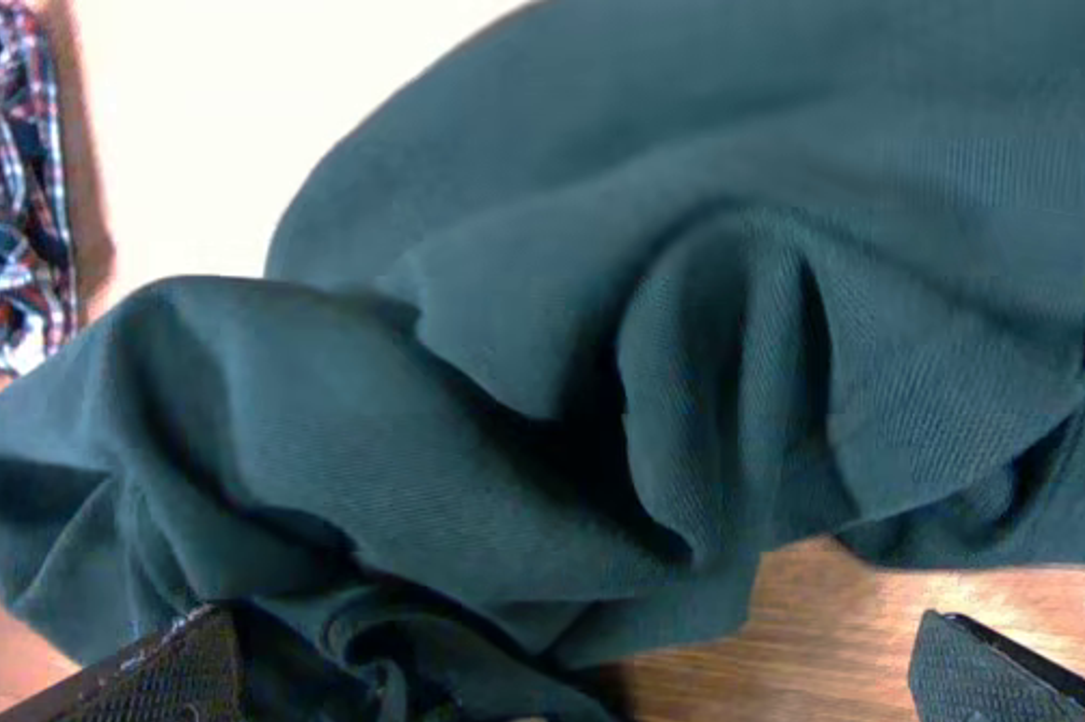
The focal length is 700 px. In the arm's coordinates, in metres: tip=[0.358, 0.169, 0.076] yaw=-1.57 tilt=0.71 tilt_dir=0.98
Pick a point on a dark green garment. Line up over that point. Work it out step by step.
Dark green garment: at (756, 276)
Where the gripper would land: (749, 552)
Error right in the picture ≈ 0.003 m
Error up in the picture ≈ 0.053 m
Picture right, in the arm's axes = (cos(yaw), sin(yaw)) = (cos(-1.57), sin(-1.57)) = (0.001, -1.000)
Picture up, in the arm's axes = (-sin(yaw), cos(yaw)) = (1.000, 0.001)
Move = error right · picture right + error up · picture up = 0.003 · (0.001, -1.000) + 0.053 · (1.000, 0.001) = (0.053, -0.003) m
New position = tip + move = (0.358, 0.169) + (0.053, -0.003) = (0.411, 0.166) m
Distance to move = √(0.053² + (-0.003)²) = 0.053 m
Already lined up (within 0.02 m)? 0.053 ≥ 0.02, so no
